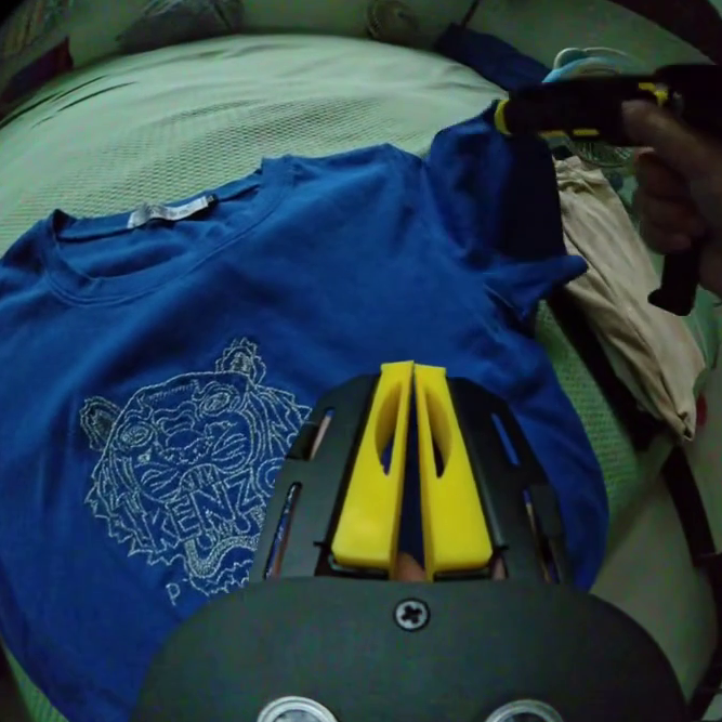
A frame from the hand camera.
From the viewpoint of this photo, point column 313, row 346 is 252 millimetres away.
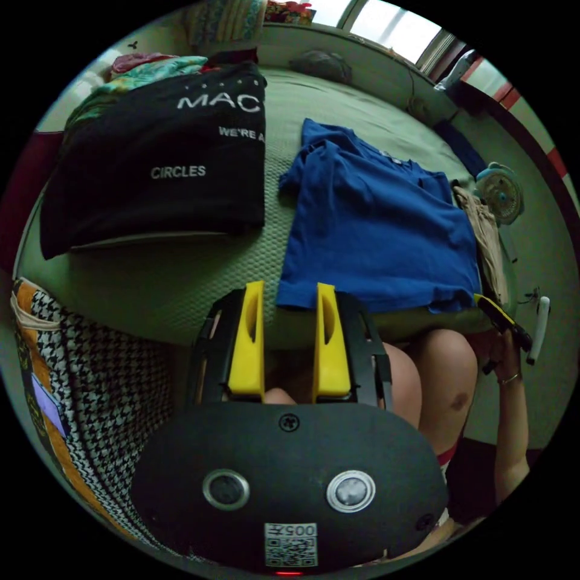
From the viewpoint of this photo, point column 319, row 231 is 292 millimetres away.
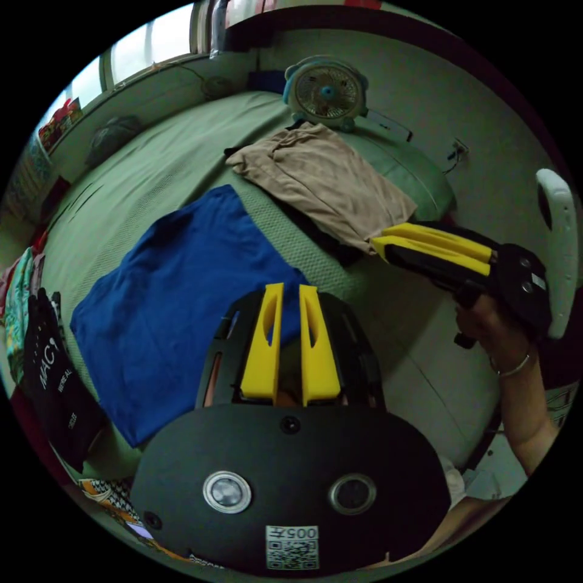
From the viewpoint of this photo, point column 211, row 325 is 325 millimetres away.
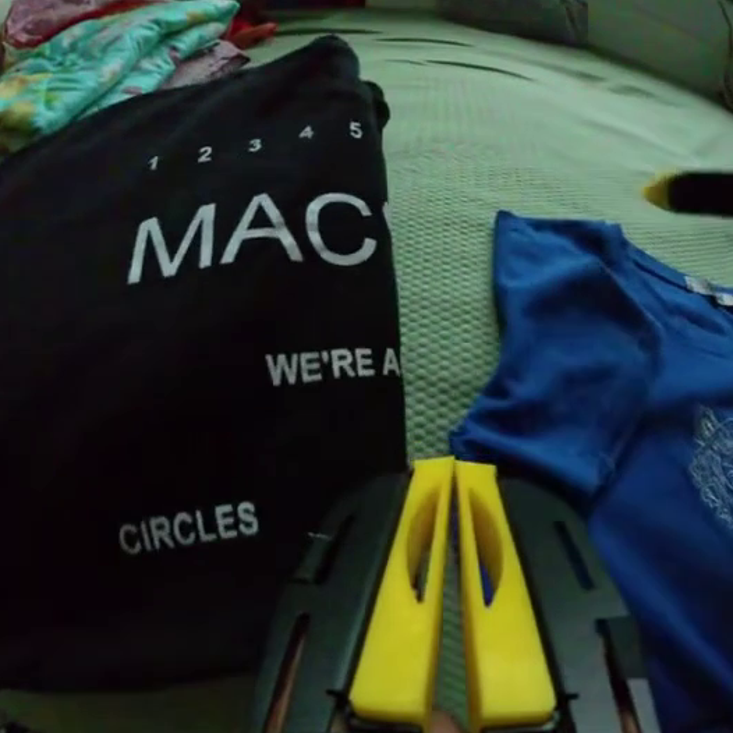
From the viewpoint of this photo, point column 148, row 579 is 184 millimetres away.
